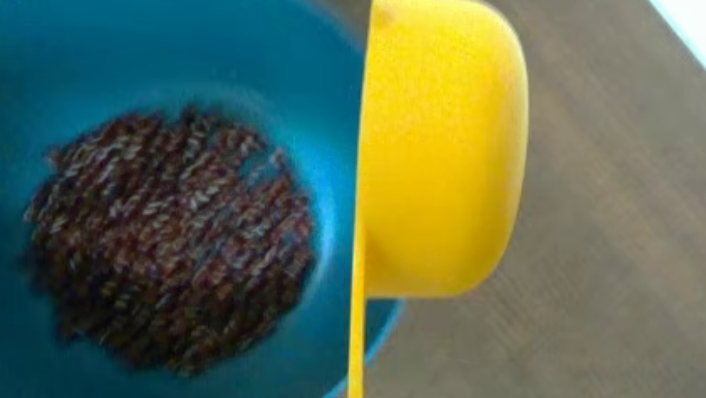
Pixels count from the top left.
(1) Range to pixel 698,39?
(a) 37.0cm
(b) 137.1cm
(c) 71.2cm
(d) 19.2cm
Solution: (a)
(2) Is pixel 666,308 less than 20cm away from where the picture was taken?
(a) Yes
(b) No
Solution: (b)
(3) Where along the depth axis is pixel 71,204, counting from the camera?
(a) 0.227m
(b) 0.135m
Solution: (a)
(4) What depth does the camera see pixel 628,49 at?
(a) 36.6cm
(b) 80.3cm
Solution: (a)
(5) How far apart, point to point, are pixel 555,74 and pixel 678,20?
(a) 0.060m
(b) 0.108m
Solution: (b)
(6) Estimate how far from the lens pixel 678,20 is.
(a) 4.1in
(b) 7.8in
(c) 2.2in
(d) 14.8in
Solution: (d)
